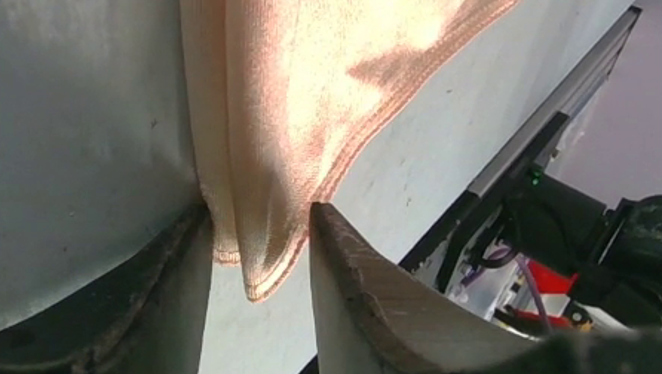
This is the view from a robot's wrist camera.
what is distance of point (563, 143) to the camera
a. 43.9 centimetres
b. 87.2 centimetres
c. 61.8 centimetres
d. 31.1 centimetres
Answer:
c. 61.8 centimetres
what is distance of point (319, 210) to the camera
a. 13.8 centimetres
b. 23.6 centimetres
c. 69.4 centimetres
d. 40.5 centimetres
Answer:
a. 13.8 centimetres
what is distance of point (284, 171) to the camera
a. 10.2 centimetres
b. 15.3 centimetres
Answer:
b. 15.3 centimetres
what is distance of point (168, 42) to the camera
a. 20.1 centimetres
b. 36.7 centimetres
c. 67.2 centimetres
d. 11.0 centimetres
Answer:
d. 11.0 centimetres
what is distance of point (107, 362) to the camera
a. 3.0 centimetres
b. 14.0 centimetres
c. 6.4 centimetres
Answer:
c. 6.4 centimetres
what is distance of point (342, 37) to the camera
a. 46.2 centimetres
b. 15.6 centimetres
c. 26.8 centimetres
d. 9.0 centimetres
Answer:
b. 15.6 centimetres
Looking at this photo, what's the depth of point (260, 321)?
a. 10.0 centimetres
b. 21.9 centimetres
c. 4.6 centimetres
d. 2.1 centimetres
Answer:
b. 21.9 centimetres
